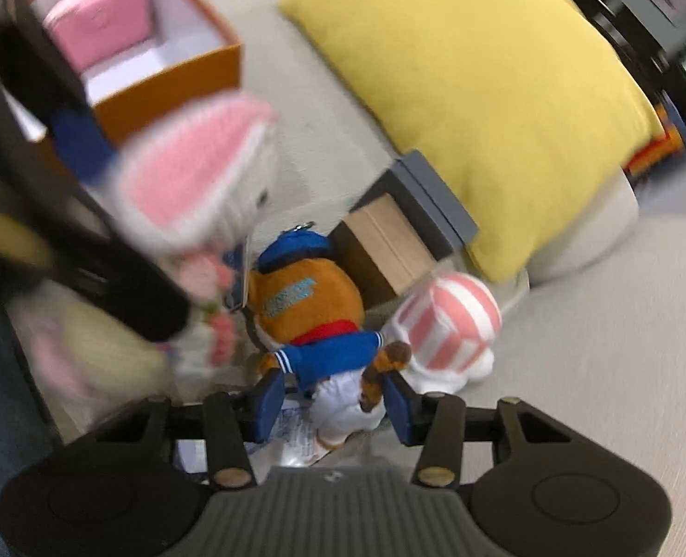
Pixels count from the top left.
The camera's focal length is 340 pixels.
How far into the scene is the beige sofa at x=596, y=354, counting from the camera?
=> The depth is 187mm.
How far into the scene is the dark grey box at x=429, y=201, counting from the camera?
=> The depth is 228mm.
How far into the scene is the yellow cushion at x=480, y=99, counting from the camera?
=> The depth is 263mm.
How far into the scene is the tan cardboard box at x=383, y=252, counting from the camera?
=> The depth is 216mm.
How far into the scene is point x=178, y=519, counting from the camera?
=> The depth is 40mm.
